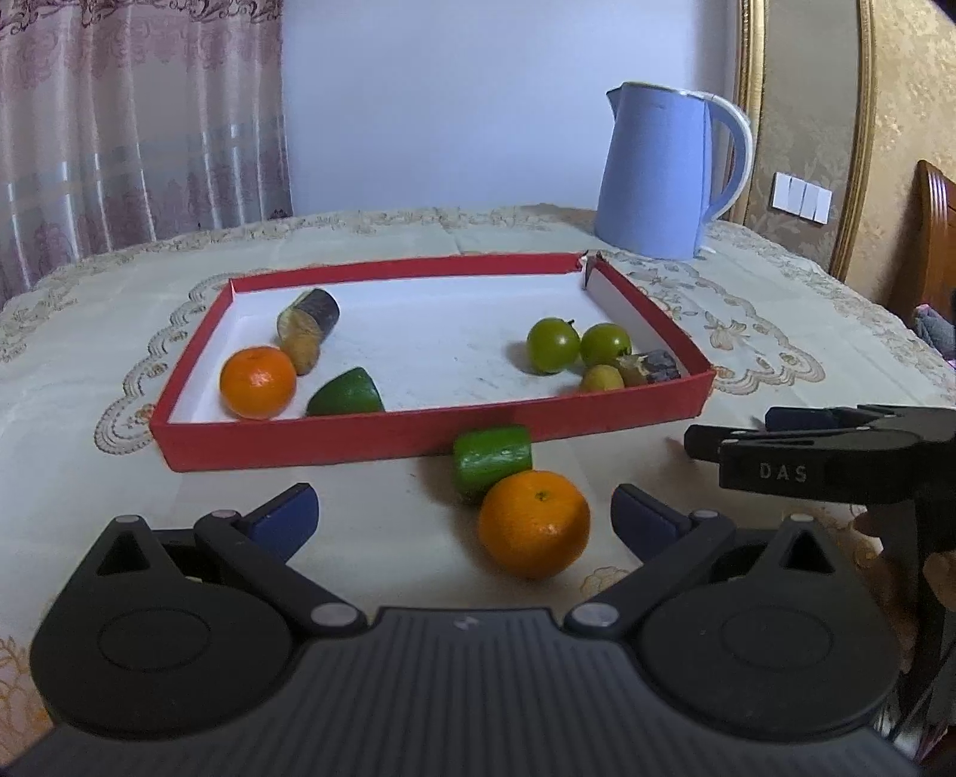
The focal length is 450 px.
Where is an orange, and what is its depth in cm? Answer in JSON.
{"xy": [532, 519], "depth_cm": 15.1}
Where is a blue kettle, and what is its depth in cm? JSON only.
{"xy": [655, 208], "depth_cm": 49.0}
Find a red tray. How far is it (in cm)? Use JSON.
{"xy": [446, 308], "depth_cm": 34.8}
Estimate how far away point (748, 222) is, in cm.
85.4
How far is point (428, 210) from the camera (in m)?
0.637
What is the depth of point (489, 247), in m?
0.488
